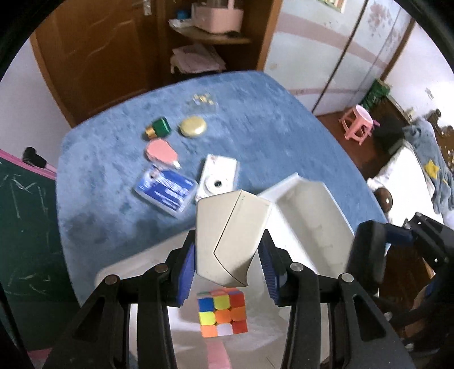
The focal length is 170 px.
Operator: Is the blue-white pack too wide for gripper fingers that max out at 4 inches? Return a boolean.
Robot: False
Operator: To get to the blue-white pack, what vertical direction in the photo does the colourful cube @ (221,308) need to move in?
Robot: Up
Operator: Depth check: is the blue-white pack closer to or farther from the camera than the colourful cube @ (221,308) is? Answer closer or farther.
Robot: Farther
